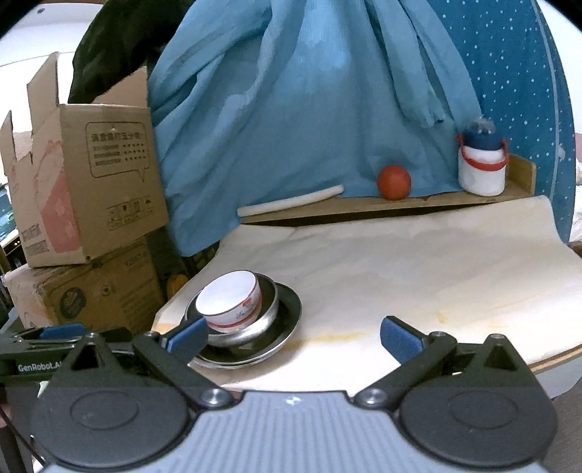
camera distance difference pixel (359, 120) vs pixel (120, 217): 20.7 cm
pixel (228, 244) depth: 55.9 cm
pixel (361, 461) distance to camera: 3.6 cm
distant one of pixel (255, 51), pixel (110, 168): pixel (255, 51)
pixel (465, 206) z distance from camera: 48.4 cm
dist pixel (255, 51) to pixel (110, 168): 30.8 cm
